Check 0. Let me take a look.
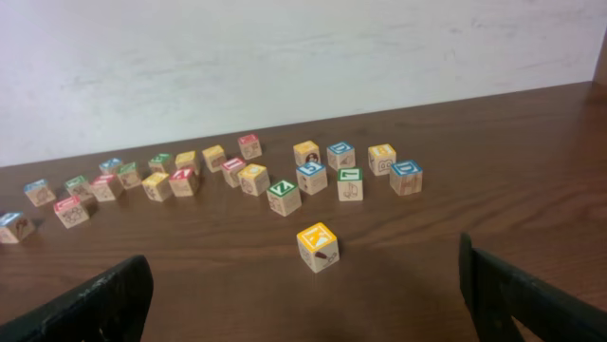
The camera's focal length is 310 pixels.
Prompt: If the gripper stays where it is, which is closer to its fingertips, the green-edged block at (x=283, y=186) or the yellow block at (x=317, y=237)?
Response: yellow block

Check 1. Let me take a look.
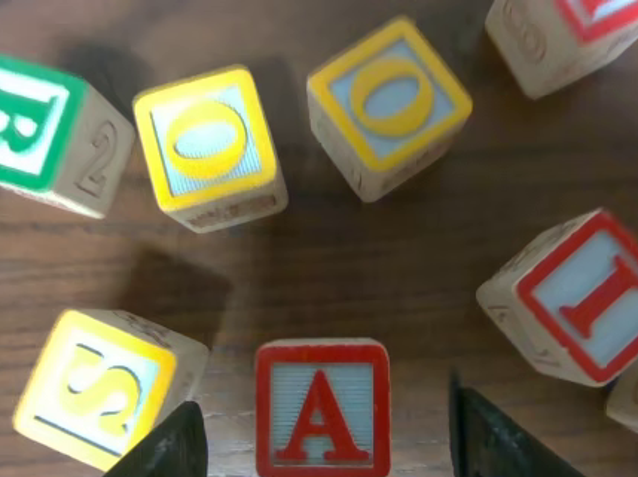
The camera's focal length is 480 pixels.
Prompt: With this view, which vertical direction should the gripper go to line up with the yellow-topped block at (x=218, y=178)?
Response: up

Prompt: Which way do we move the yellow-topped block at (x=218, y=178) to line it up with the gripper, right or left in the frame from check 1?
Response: right

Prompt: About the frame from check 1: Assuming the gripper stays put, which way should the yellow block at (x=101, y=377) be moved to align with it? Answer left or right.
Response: right

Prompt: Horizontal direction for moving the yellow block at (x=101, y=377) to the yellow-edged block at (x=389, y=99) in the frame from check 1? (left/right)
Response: right

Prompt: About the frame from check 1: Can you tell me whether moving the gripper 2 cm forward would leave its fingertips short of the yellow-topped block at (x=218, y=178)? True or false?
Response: True

